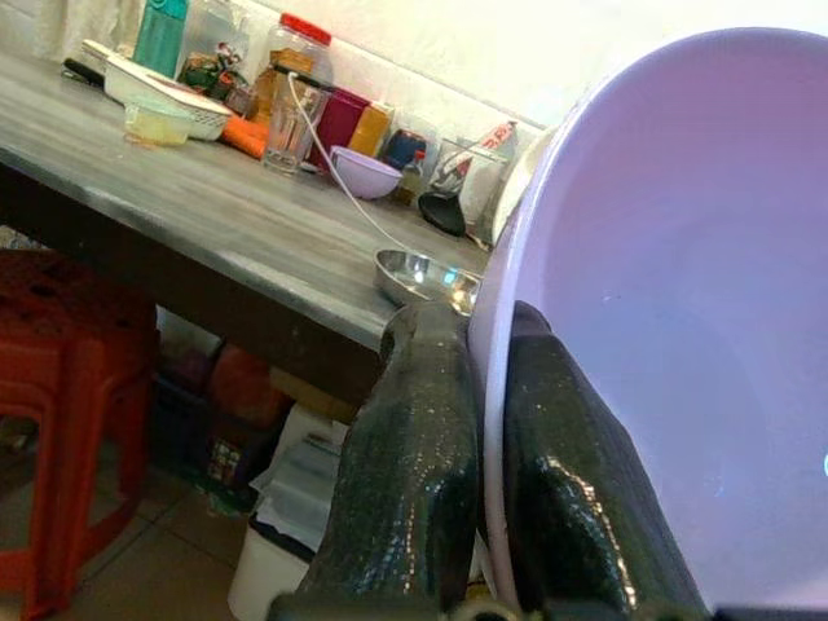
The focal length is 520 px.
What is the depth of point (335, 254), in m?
0.580
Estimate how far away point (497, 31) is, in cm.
100.9
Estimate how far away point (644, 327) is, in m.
0.125
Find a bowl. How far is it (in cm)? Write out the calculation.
Pixel: (369, 177)
Edges: (333, 163), (391, 189)
Apparent size = √((391 - 333)² + (189 - 163)²) = 64 px
True size ≈ 11.1 cm
Depth = focal length × true size / apparent size = 520 × 11.1 / 64 = 90.2 cm
